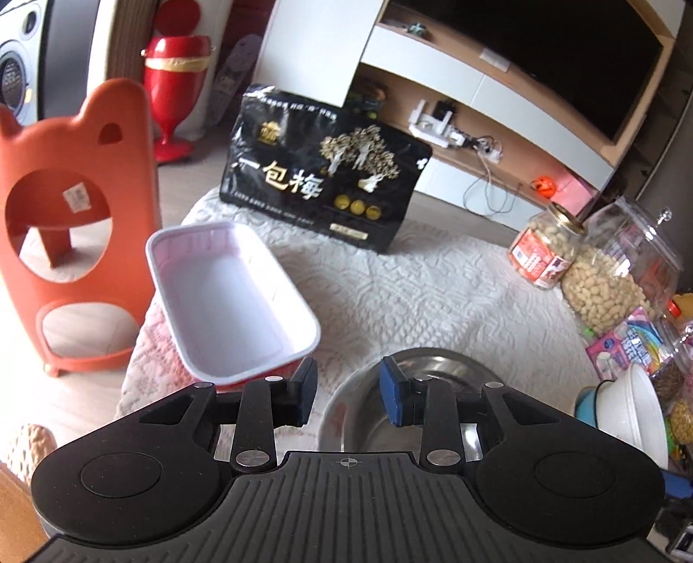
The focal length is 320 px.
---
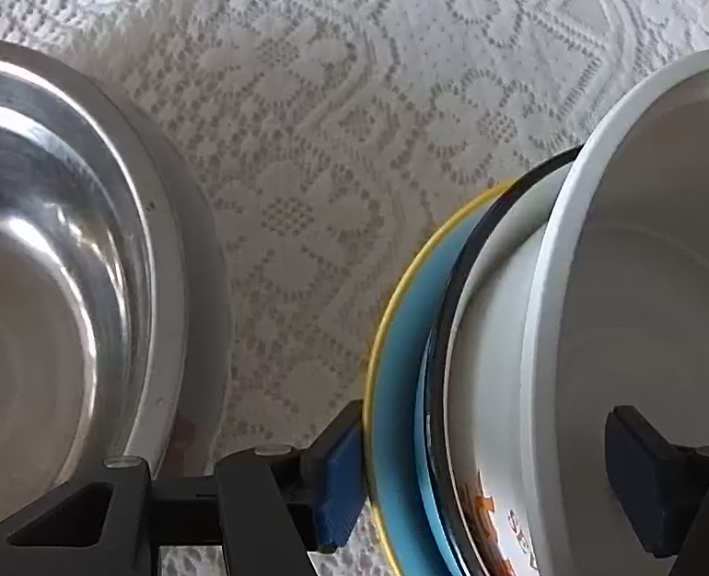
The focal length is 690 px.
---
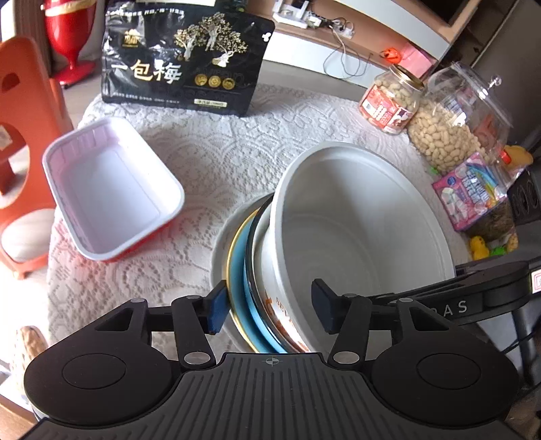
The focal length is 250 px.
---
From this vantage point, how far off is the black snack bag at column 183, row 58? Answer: 0.274 m
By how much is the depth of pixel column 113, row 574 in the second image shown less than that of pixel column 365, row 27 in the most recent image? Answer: 1.398 m
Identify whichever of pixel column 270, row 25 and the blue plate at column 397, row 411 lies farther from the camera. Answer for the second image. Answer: pixel column 270, row 25
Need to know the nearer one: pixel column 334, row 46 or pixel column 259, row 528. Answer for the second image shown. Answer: pixel column 259, row 528
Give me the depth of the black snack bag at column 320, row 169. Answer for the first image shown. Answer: 0.370 m
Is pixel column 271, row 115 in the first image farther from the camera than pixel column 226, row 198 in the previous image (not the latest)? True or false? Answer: true
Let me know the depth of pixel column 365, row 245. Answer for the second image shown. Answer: 0.244 m
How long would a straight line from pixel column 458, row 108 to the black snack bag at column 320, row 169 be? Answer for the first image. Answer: 1.751 m
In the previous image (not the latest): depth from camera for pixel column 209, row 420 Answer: 0.164 m
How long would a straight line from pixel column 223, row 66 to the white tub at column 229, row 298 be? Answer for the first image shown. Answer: 1.671 m
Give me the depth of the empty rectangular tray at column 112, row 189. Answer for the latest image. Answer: 0.245 m
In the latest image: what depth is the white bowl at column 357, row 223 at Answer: 0.190 m
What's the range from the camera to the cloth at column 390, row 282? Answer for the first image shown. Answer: 0.407 m
